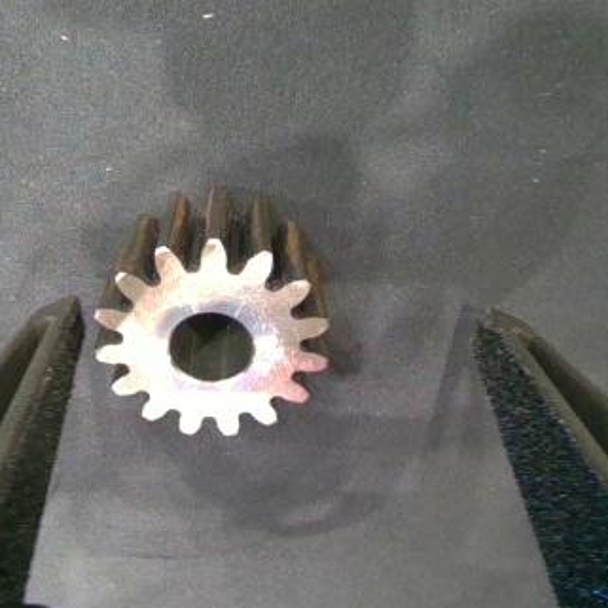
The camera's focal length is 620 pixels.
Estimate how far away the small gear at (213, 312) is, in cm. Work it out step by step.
Actual size ≈ 3.9 cm
Edge pixels: (97, 312), (322, 312)
Apparent size = 322 - 97 = 225 px
Depth = focal length · actual size / apparent size = 620 · 3.9 / 225 = 10.7 cm
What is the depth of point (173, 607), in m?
0.19
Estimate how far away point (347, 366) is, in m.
0.14
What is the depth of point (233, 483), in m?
0.16
